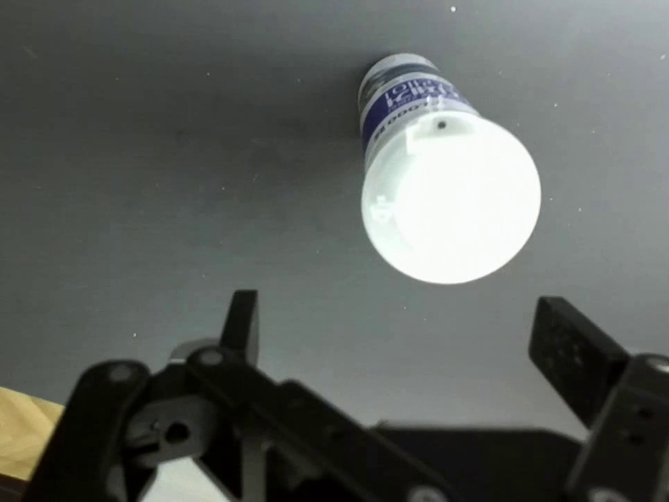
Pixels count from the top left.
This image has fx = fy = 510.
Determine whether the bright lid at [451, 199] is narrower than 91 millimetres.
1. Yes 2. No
1
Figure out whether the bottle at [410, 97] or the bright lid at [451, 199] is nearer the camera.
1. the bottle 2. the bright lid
2
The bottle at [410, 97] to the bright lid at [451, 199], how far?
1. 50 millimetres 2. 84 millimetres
2
